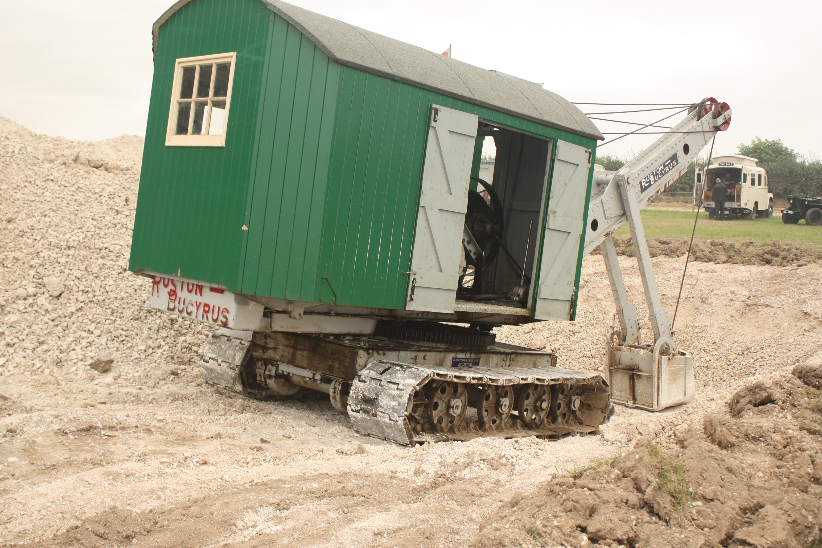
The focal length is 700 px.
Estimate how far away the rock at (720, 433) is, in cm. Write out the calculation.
Edge pixels: (710, 413), (727, 448)
Actual size: about 28.3 cm
Apparent size = sqrt((727 - 710)^2 + (448 - 413)^2) = 39 px
Depth = focal length * actual size / apparent size = 700 * 28.3 / 39 = 507.9 cm
